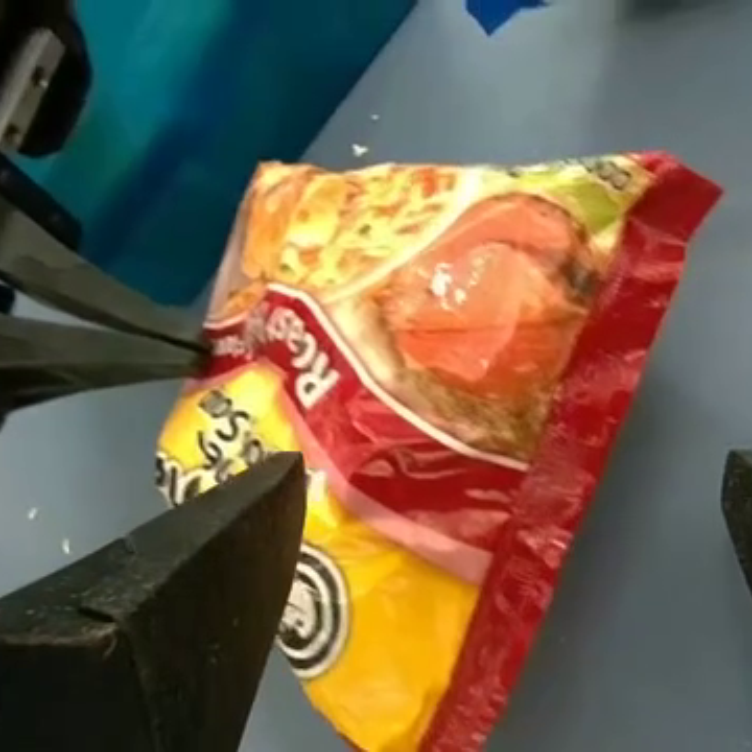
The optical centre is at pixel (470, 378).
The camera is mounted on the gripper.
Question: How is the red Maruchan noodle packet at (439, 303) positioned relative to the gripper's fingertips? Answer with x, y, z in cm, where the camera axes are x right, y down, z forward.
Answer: (-1.5, -3.1, 1.2)

